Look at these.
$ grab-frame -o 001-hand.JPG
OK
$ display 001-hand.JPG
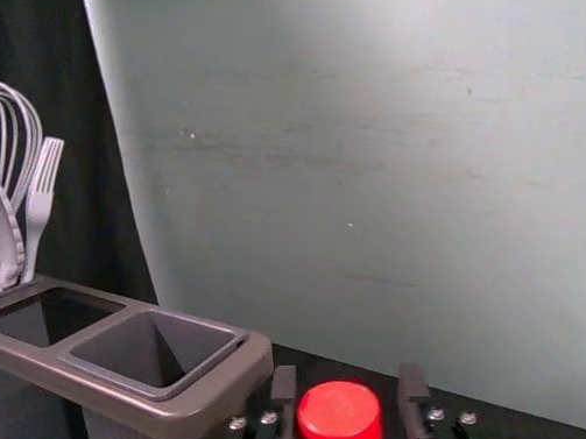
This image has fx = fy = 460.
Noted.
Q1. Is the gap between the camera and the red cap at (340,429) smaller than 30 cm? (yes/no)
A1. Yes.

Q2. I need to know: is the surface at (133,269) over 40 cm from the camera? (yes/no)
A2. Yes.

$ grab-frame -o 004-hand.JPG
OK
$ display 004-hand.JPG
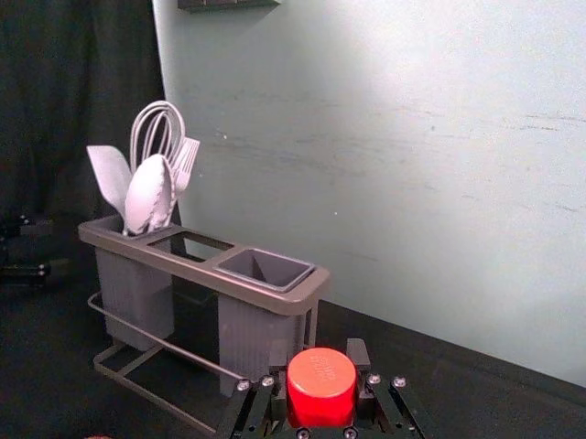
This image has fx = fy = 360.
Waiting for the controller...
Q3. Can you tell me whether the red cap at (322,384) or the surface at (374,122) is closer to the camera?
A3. red cap at (322,384)

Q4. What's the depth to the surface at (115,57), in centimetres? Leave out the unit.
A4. 87.0

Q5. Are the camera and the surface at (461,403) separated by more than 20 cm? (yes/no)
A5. Yes.

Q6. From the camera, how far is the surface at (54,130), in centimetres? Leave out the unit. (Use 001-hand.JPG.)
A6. 87.6

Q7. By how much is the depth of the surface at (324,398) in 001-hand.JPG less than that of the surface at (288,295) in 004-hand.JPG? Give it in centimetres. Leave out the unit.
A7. 9.3

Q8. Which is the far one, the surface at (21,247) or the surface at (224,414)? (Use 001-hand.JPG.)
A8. surface at (21,247)

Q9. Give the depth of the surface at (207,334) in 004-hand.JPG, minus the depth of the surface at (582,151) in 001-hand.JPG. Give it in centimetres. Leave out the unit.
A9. -9.7

